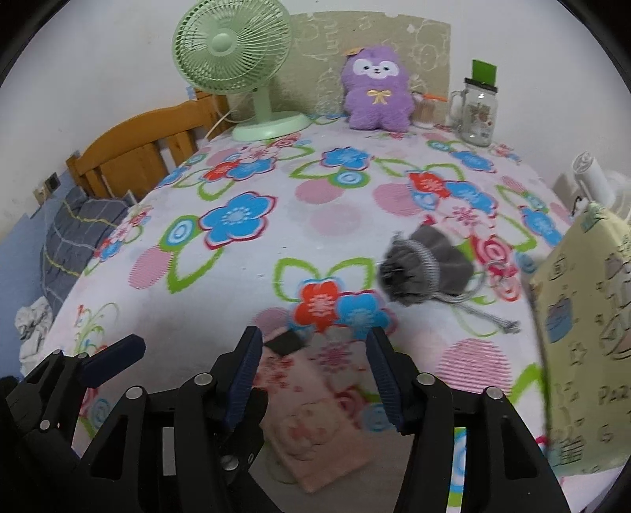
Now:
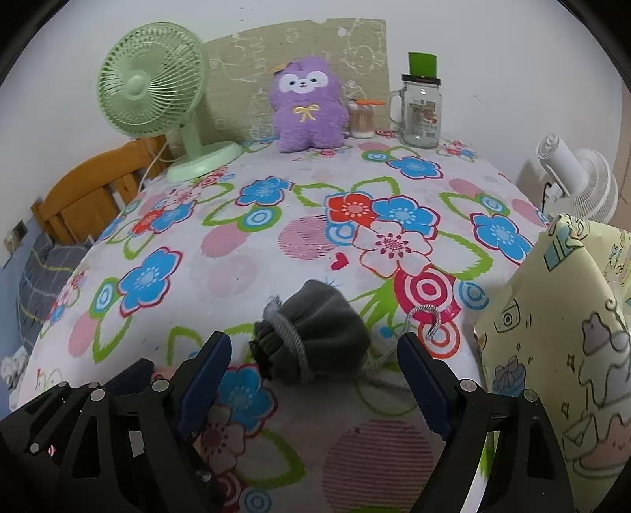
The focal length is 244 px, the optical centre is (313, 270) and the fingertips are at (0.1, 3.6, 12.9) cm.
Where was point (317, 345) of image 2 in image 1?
[445, 267]
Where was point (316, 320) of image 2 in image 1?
[440, 249]
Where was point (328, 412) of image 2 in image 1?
[437, 330]
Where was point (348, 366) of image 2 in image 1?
[459, 288]
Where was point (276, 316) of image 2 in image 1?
[411, 242]
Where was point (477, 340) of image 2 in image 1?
[533, 290]
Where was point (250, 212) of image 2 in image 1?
[339, 172]
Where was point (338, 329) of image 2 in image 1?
[455, 259]
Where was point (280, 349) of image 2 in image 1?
[421, 265]
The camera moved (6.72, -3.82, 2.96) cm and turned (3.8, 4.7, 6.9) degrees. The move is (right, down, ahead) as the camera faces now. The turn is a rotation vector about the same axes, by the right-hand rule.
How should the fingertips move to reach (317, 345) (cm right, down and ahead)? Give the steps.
In image 1: (445, 267)
Lens distortion: too large to triangulate
Depth by eye ≈ 11.1 cm
Right of the camera = (x − centre x) × depth / focal length = (317 − 313) × 11.1 / 244 = 0.2 cm
Down from the camera = (y − centre y) × depth / focal length = (345 − 270) × 11.1 / 244 = 3.4 cm
Offset = (right, down, depth) − fingertips = (0.2, 3.4, 11.1) − (0.1, 3.6, 12.9) = (0.1, -0.2, -1.8) cm
Between the fingers? yes
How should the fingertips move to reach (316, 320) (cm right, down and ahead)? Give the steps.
In image 1: (440, 249)
Lens distortion: too large to triangulate
Depth by eye ≈ 12.0 cm
Right of the camera = (x − centre x) × depth / focal length = (316 − 313) × 12.0 / 244 = 0.1 cm
Down from the camera = (y − centre y) × depth / focal length = (320 − 270) × 12.0 / 244 = 2.5 cm
Offset = (right, down, depth) − fingertips = (0.1, 2.5, 12.0) − (0.1, 3.6, 12.9) = (0.0, -1.1, -0.9) cm
Between the fingers? maybe
